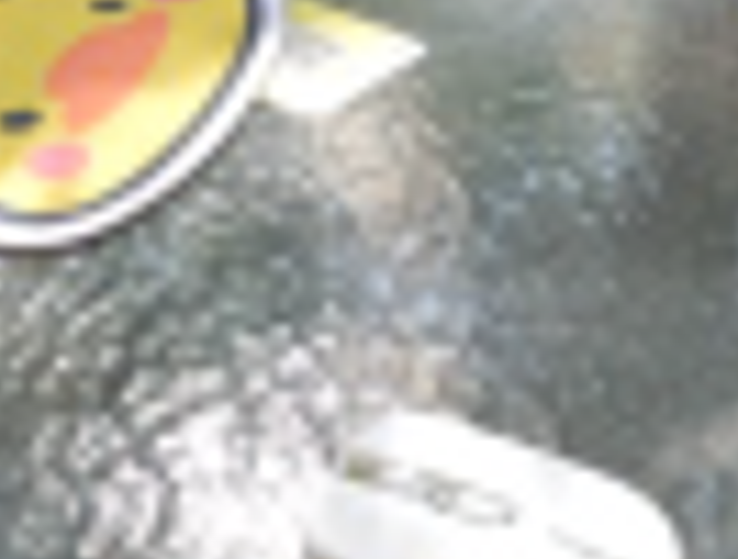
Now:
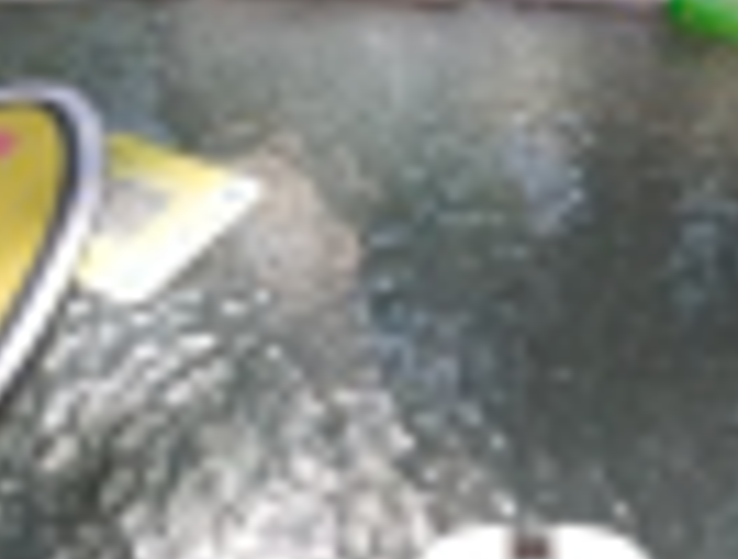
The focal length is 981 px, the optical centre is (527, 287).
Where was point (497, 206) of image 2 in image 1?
[609, 104]
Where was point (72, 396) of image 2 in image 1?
[259, 177]
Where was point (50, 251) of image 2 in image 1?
[238, 71]
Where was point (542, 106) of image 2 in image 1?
[652, 31]
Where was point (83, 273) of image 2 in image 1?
[268, 91]
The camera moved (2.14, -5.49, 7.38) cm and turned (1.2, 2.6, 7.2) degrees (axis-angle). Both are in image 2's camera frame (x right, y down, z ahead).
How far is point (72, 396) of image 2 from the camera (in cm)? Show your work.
Same point in image 1: (259, 177)
Lens distortion: too large to triangulate
Depth by eye ≈ 28.5 cm
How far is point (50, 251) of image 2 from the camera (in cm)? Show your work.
Same point in image 1: (238, 71)
Lens distortion: too large to triangulate
Depth by eye ≈ 33.5 cm
